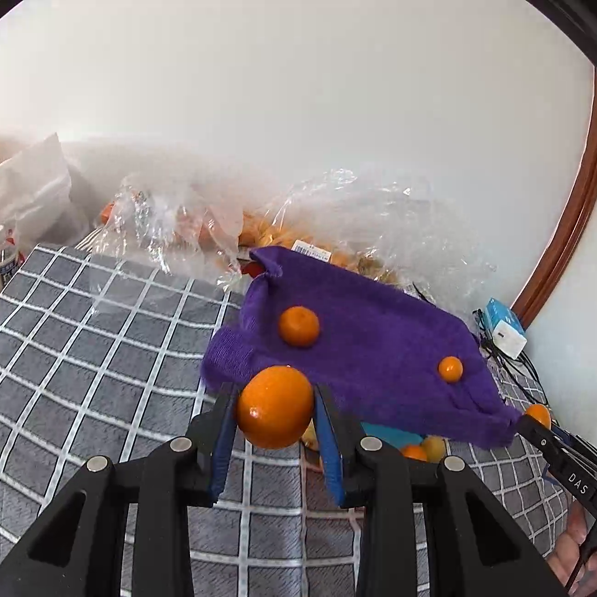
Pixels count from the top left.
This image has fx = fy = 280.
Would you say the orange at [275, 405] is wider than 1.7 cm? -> Yep.
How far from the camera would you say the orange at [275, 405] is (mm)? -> 99 mm.
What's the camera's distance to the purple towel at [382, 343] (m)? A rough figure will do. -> 0.33 m.
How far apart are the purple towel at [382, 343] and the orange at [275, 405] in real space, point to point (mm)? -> 267 mm.
